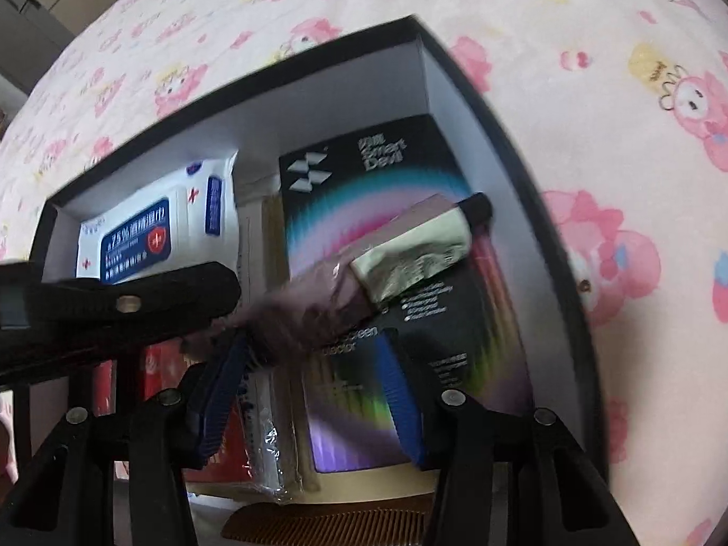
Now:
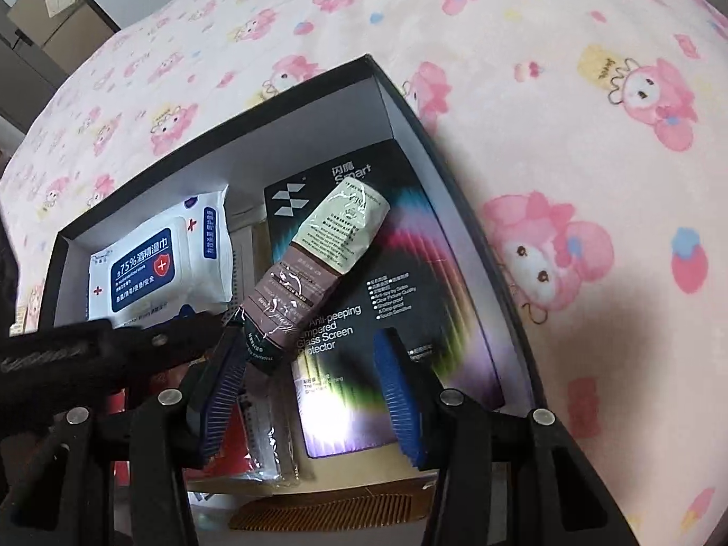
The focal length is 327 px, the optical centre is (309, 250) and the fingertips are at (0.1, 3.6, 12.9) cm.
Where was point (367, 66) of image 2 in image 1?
[410, 28]
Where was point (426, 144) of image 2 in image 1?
[482, 115]
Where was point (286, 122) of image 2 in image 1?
[309, 83]
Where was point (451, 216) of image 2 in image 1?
[499, 205]
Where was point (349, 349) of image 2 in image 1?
[371, 353]
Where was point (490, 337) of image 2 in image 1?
[530, 351]
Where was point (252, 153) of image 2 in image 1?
[268, 116]
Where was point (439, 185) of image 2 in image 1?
[490, 166]
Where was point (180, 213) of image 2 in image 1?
[180, 181]
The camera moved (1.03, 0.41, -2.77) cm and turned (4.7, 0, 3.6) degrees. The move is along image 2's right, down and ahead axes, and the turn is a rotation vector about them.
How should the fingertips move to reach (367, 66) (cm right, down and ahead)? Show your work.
In image 1: (410, 28)
Lens distortion: too large to triangulate
Depth by eye ≈ 16.8 cm
Right of the camera ≈ 3.4 cm
Down from the camera ≈ -10.8 cm
From the fingertips = (right, down, depth) - fingertips = (3.4, -10.8, 16.8) - (0.1, 3.6, 12.9) = (3.3, -14.4, 3.9) cm
If I closed now, would that point be between the fingertips? no
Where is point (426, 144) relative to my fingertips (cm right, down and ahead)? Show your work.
In image 1: (482, 115)
Lens distortion: too large to triangulate
Depth by eye ≈ 12.9 cm
Right of the camera ≈ 5.0 cm
Down from the camera ≈ -4.5 cm
From the fingertips = (right, down, depth) - fingertips = (5.0, -4.5, 12.9) - (0.1, 3.6, 12.9) = (4.9, -8.1, 0.0) cm
If I closed now, would that point be between the fingertips? no
